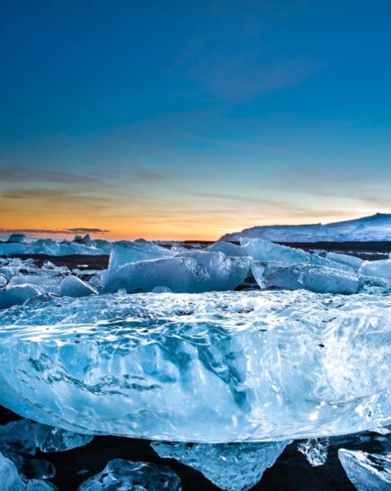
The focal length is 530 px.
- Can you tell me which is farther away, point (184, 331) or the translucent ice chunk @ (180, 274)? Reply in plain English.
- I'd go with the translucent ice chunk @ (180, 274).
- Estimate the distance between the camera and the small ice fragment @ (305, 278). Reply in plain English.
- Roughly 3.91 metres from the viewpoint.
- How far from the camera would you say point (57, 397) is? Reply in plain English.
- Somewhere near 2.43 metres.
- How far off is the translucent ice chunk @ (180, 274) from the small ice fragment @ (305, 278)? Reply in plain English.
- I get 0.95 metres.
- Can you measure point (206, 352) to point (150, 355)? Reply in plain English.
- I'd say 0.25 metres.
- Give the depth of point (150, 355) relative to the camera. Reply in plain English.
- 2.36 metres from the camera.
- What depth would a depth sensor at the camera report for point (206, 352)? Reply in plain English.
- It's 2.36 metres away.
